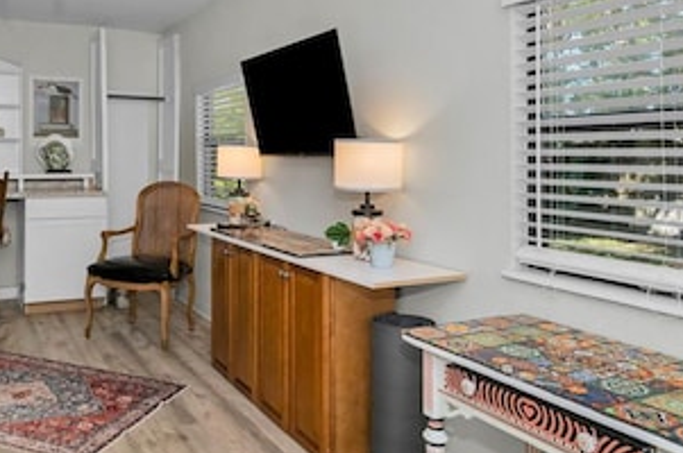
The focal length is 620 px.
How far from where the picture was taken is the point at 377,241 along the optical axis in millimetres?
2729

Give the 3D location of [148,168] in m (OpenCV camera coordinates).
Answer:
(-1.94, -0.58, 5.94)

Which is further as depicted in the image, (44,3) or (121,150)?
(121,150)

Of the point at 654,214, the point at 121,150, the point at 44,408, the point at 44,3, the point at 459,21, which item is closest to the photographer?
the point at 654,214

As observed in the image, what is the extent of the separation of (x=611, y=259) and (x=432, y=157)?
839 mm

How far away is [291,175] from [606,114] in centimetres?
209

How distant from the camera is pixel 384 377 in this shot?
2678 mm

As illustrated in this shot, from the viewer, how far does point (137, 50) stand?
222 inches

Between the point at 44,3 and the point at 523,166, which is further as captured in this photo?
the point at 44,3

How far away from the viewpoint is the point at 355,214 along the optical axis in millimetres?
3023

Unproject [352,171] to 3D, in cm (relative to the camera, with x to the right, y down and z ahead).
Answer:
(3, -26, 285)

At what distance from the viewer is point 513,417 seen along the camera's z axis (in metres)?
1.87

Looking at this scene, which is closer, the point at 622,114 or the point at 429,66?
the point at 622,114

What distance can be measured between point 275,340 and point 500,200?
4.28ft

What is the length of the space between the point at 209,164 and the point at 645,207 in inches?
140

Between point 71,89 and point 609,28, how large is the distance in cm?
470

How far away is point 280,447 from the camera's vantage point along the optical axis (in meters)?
2.98

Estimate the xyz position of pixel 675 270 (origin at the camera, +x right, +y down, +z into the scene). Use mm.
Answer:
(930, 112, 2073)

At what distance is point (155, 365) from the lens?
12.8ft

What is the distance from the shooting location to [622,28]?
213cm

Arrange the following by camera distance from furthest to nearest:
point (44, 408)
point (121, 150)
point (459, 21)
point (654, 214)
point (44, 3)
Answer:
point (121, 150) > point (44, 3) > point (44, 408) > point (459, 21) > point (654, 214)

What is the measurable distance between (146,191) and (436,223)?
2.84 meters

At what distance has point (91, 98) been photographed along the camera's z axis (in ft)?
18.0
